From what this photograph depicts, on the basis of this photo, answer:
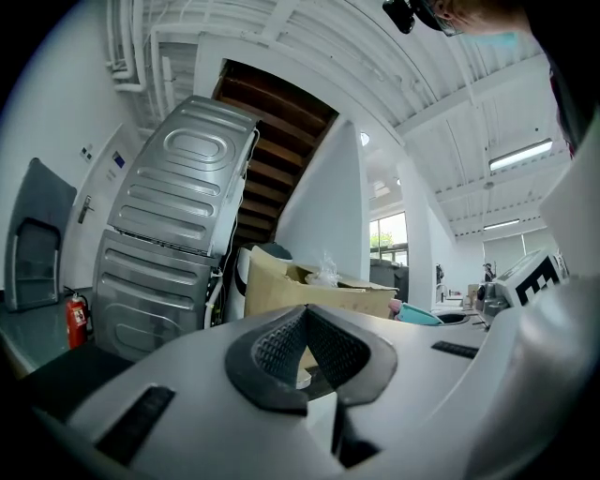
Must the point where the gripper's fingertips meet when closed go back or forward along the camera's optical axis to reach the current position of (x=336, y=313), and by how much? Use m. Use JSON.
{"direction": "back", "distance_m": 0.019}

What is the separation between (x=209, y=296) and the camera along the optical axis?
47.6 cm

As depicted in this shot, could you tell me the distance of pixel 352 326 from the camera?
73mm

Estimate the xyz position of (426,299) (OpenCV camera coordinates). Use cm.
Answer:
(117.2, 58.2, 101.6)

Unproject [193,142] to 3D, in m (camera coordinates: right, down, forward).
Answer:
(-0.488, -0.435, 0.473)

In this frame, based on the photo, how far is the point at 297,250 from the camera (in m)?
1.582

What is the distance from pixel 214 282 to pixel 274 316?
0.578m

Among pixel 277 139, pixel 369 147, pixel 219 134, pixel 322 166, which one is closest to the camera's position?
pixel 219 134

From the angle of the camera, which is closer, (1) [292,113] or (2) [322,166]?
(1) [292,113]

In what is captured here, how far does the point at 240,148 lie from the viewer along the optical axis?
594mm

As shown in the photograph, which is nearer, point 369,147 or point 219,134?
point 219,134

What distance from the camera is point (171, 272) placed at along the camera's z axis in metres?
0.394

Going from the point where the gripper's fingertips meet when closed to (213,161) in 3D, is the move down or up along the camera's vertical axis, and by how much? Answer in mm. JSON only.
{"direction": "up", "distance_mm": 390}

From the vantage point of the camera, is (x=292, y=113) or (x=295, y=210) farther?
(x=295, y=210)

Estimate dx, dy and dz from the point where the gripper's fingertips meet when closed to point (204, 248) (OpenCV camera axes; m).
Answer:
(-0.375, -0.012, 0.366)

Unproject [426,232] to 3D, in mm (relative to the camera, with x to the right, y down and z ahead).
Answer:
(1254, -50, 1157)

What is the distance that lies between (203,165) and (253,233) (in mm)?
1776

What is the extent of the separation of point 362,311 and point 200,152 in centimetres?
92.0

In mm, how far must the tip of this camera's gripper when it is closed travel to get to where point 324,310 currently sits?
17

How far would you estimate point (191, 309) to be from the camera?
41.0 cm

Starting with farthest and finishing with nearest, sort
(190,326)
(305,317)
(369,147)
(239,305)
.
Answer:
(369,147) → (239,305) → (190,326) → (305,317)

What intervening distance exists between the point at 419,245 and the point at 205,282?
1727 mm

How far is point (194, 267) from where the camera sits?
0.443 metres

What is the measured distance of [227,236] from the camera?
23.13 inches

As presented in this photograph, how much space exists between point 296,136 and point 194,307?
167.7 centimetres

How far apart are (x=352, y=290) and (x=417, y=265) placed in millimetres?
1256

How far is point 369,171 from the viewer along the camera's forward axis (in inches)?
91.63
